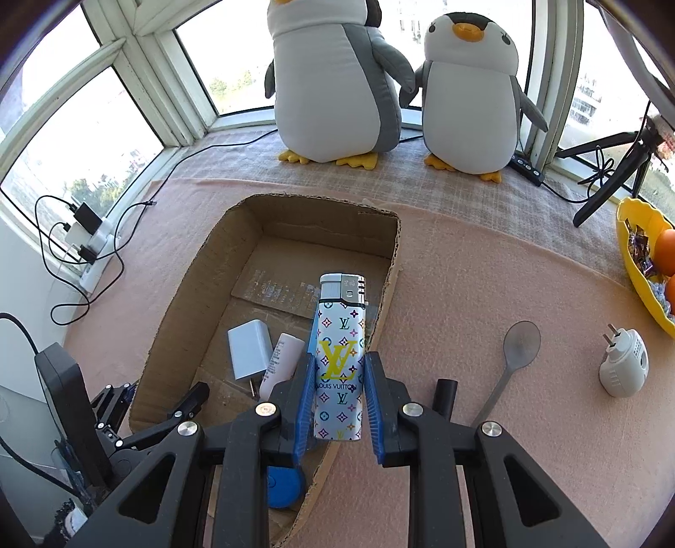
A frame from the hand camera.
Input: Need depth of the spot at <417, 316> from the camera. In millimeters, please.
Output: Somewhere near 216 mm.
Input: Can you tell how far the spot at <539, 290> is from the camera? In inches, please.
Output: It's roughly 7.9 in from the lens.
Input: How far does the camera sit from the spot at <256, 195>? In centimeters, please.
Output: Looks like 23.0 cm.
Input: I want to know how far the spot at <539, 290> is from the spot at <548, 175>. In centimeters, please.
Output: 21.3 cm or so.
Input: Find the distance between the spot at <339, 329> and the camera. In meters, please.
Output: 0.117 m from the camera.
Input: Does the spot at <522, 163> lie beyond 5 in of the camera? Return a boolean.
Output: True
